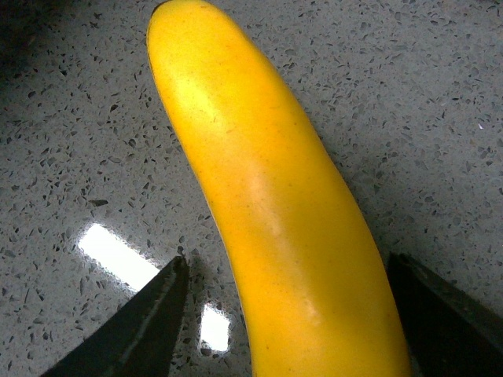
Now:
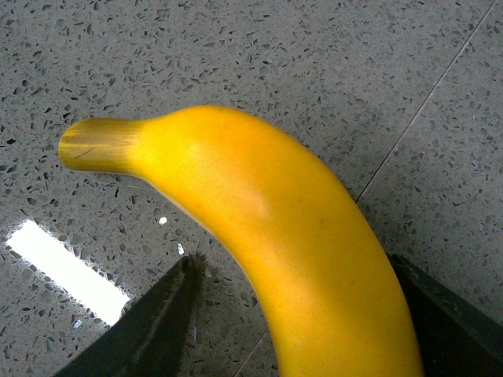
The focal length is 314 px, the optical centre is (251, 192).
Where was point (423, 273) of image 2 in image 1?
on the gripper
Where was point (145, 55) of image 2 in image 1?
out of view
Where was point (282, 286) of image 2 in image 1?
moved
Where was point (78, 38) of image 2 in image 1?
out of view
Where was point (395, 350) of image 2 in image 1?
moved
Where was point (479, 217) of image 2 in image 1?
out of view
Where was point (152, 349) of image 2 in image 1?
on the gripper
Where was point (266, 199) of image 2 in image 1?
moved
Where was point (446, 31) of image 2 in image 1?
out of view
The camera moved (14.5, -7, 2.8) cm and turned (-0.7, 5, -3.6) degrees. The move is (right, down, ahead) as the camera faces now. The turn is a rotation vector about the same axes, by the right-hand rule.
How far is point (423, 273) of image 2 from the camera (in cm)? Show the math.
In image 1: it moves with the camera, so can't triangulate
Estimated depth ~ 8.9 cm
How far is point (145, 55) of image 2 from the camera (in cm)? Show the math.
In image 1: out of view, so can't triangulate
Estimated depth ~ 11.9 cm
